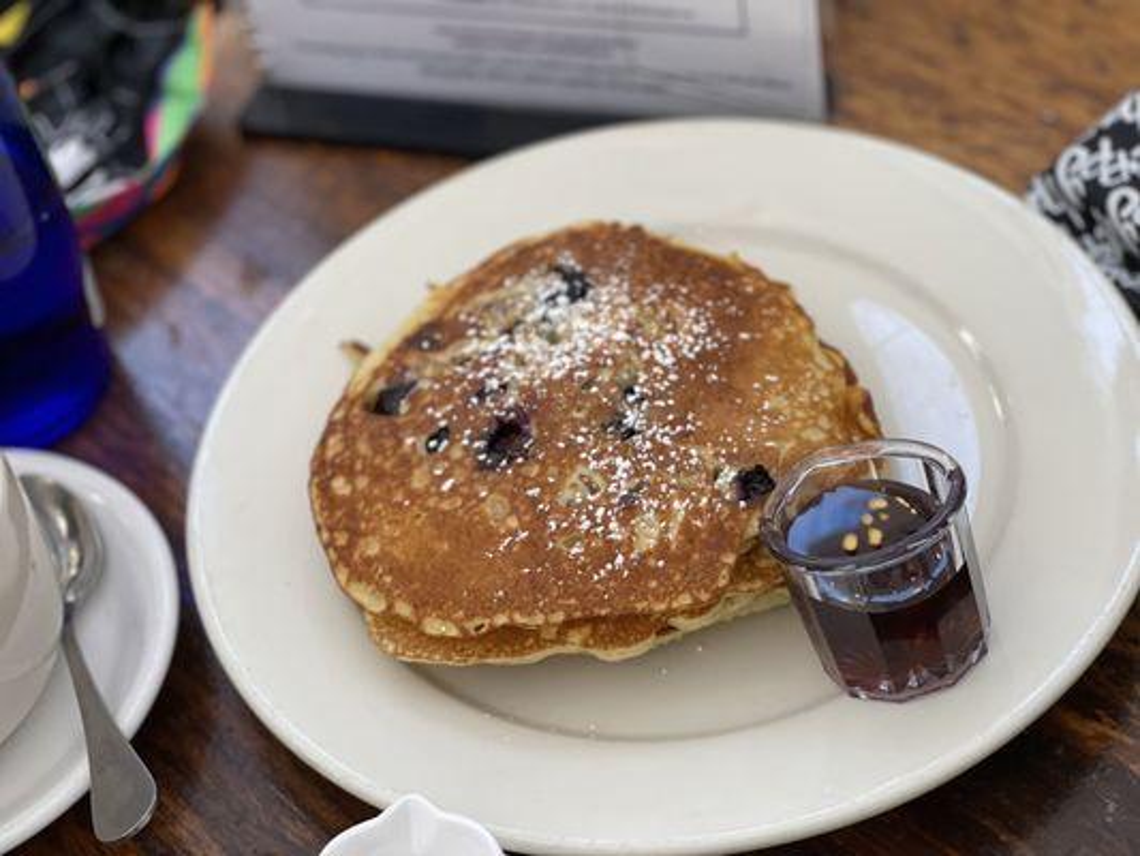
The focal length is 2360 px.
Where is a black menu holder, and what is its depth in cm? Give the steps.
Pixel: (405, 123)
Opposite edges: (247, 114), (619, 118)
Size in pixels = √((619 - 247)² + (118 - 114)²) = 372 px
Actual size ≈ 13.7 cm
Depth = focal length × actual size / size in pixels = 2360 × 13.7 / 372 = 86.9 cm
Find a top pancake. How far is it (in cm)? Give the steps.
Pixel: (576, 433)
Opposite edges: (319, 531), (820, 343)
Size in pixels = √((820 - 319)² + (531 - 343)²) = 535 px
Actual size ≈ 15.3 cm
Depth = focal length × actual size / size in pixels = 2360 × 15.3 / 535 = 67.5 cm
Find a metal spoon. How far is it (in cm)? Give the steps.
Pixel: (101, 732)
Opposite edges: (50, 480), (127, 835)
Size in pixels = √((127 - 50)² + (835 - 480)²) = 363 px
Actual size ≈ 10.2 cm
Depth = focal length × actual size / size in pixels = 2360 × 10.2 / 363 = 66.3 cm
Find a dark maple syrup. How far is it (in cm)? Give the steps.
Pixel: (888, 600)
Opposite edges: (835, 488), (933, 688)
Size in pixels = √((933 - 835)² + (688 - 488)²) = 223 px
Actual size ≈ 5.8 cm
Depth = focal length × actual size / size in pixels = 2360 × 5.8 / 223 = 61.4 cm
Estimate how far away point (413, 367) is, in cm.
71.1
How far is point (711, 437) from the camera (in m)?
0.662
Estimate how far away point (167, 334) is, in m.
0.819
